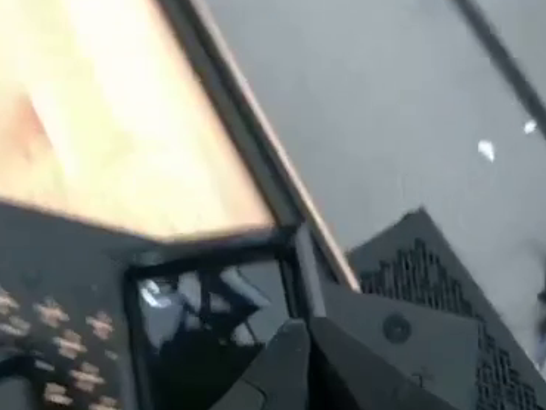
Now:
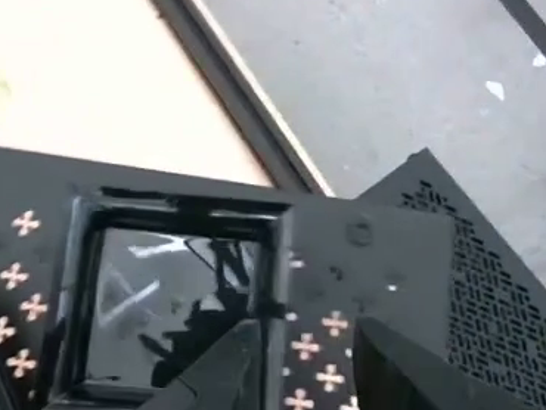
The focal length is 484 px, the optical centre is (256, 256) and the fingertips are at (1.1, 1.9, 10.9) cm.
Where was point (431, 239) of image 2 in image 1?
[460, 341]
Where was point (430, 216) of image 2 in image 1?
[456, 320]
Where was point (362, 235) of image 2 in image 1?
[399, 333]
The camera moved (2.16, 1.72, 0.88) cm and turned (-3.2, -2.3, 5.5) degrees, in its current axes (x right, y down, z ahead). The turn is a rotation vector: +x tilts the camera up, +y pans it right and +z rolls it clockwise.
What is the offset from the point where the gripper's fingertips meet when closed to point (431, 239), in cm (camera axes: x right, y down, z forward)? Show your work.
Match in image 1: (460, 341)
Lens distortion: small
With the camera's turn undone = (460, 341) rotated by (3.2, 2.3, -5.5) degrees = (488, 294)
Parallax in x = 488 - 431 = 57 px
Pixels from centre = 488 - 256 = 232 px
Depth = (focal length * move right - pixels from centre * move ahead) / parallax = (484 * 2.16 - 232 * 0.88) / 57 = (1045.44 - 204.16) / 57 = 841.28 / 57 = 14.8 cm
Right of the camera = (x - centre x) * depth / focal length = (431 - 256) * 14.8 / 484 = 5.4 cm
Down from the camera = (y - centre y) * depth / focal length = (239 - 256) * 14.8 / 484 = -0.5 cm
Offset = (right, down, depth) - fingertips = (5.4, -0.5, 14.8) - (1.1, 1.9, 10.9) = (4.3, -2.4, 3.9) cm
Between the fingers? no
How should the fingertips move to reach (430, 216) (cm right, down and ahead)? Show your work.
Match in image 1: (456, 320)
Lens distortion: small
With the camera's turn undone = (456, 320) rotated by (3.2, 2.3, -5.5) degrees = (482, 273)
Parallax in y = 273 - 216 = 57 px
Pixels from centre = 273 - 256 = 17 px
Depth = (focal length * move down - pixels from centre * move ahead) / parallax = (484 * 1.72 - 17 * 0.88) / 57 = (832.48 - 14.96) / 57 = 817.52 / 57 = 14.3 cm
Right of the camera = (x - centre x) * depth / focal length = (430 - 256) * 14.3 / 484 = 5.1 cm
Down from the camera = (y - centre y) * depth / focal length = (216 - 256) * 14.3 / 484 = -1.2 cm
Offset = (right, down, depth) - fingertips = (5.1, -1.2, 14.3) - (1.1, 1.9, 10.9) = (4.0, -3.1, 3.4) cm
Between the fingers? no
